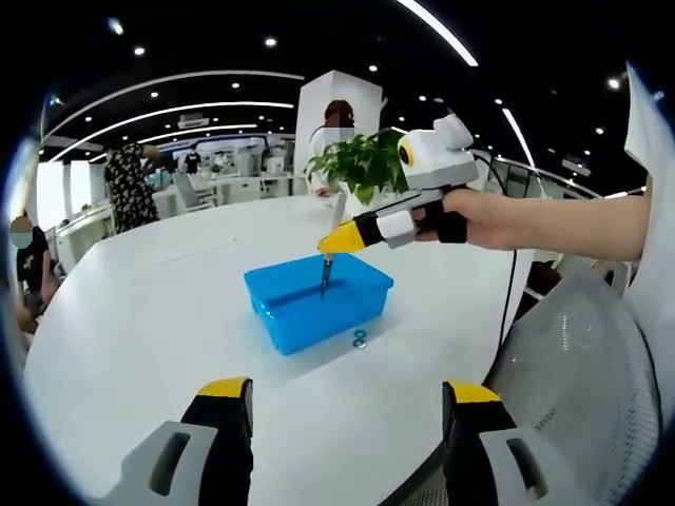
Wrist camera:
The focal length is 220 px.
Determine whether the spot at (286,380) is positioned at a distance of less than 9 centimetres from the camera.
Nope.
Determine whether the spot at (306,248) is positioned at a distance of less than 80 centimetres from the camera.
Yep.
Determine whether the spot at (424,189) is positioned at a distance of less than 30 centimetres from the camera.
Yep.
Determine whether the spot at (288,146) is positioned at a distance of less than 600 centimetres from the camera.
Yep.
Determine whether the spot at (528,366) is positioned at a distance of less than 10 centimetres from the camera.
Nope.
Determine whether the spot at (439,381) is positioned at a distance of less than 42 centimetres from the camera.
Yep.
